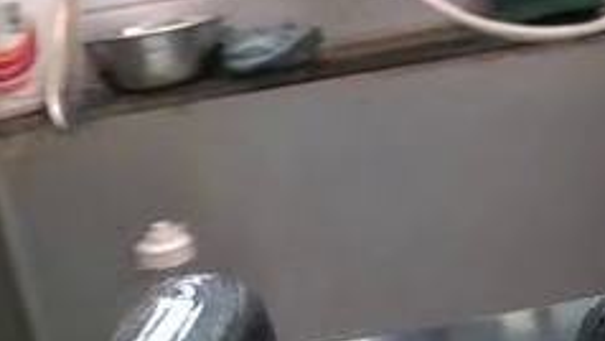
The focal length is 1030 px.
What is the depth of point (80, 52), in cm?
57.7
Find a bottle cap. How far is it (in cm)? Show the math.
Location: (163, 245)
Opposite edges: (133, 246), (197, 246)
Span in pixels = 197 - 133 = 64 px
Physical span: about 3.3 cm
Depth = focal length * physical span / span in pixels = 1030 * 3.3 / 64 = 53.1 cm
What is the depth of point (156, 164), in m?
0.579
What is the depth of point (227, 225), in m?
0.593
